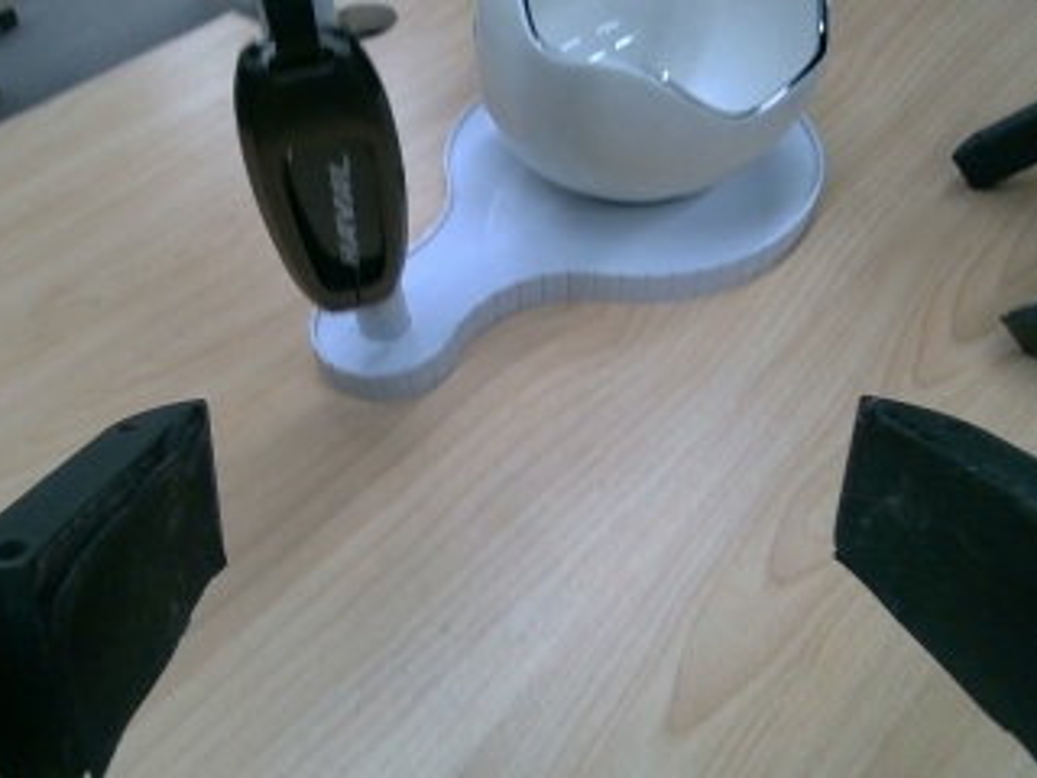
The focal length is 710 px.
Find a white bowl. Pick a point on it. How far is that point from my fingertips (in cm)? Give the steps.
Where the fingertips would meet: pixel (510, 436), depth ≈ 11.4 cm
White bowl: pixel (643, 92), depth ≈ 23.0 cm
Ahead = object depth - fingertip depth = 23.0 - 11.4 = 11.6 cm
Right of the fingertips ≈ 5.3 cm
Down from the fingertips ≈ -10.5 cm
Straight-line distance = √(ahead² + right² + down²) = √(11.6² + 5.3² + (-10.5)²) = 16.5 cm
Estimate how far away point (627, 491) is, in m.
0.234
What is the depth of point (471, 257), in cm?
29.0
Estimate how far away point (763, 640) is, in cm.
20.1
